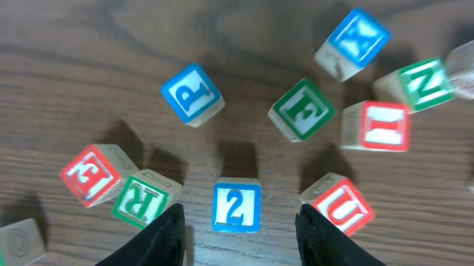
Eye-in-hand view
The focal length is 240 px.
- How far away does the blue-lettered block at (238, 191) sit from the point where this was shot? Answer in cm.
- 14.9 centimeters
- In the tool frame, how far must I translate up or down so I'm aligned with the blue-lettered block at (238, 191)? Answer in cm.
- down: 2.6 centimeters
